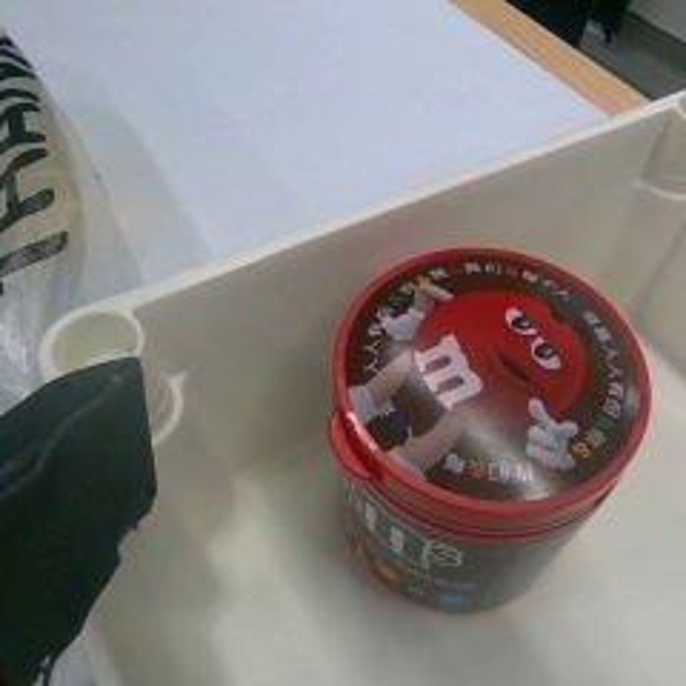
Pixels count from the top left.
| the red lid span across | 0.062 m |
